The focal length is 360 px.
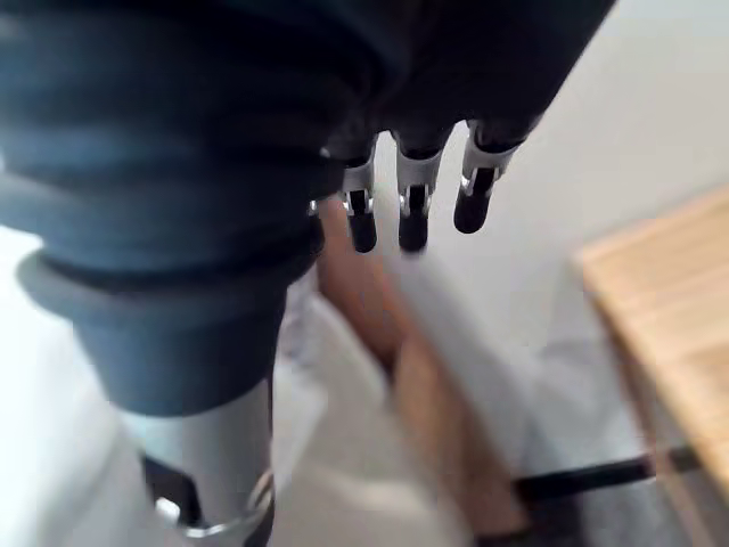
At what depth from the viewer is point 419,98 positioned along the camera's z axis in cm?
8.2

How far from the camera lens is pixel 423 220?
19.9 cm

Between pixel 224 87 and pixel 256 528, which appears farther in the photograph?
pixel 256 528

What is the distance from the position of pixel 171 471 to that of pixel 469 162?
0.151 metres

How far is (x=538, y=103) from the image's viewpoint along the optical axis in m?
0.090

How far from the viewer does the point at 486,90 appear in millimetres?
83

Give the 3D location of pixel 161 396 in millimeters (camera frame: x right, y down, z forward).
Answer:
(-47, 27, 91)

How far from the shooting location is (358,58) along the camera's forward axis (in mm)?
60

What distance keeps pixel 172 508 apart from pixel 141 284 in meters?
0.081

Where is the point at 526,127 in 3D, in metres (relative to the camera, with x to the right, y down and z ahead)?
(0.054, -0.049, 0.108)

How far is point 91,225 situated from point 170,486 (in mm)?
85

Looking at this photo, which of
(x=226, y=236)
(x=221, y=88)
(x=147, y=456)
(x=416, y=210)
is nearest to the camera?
(x=221, y=88)

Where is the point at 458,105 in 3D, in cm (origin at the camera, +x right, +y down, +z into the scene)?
(2.7, -4.4, 8.7)

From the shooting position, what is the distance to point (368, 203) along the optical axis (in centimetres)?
18.8

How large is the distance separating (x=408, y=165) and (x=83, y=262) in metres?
0.118

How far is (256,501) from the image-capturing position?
124 mm

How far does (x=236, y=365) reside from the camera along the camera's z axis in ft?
0.305

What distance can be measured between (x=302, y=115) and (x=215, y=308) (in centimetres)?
4.4

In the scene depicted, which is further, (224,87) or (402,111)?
(402,111)

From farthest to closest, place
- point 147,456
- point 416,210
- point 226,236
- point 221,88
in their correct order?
point 416,210
point 147,456
point 226,236
point 221,88

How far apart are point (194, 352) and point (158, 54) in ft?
0.200

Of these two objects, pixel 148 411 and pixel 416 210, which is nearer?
pixel 148 411

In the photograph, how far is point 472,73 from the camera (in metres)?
0.077
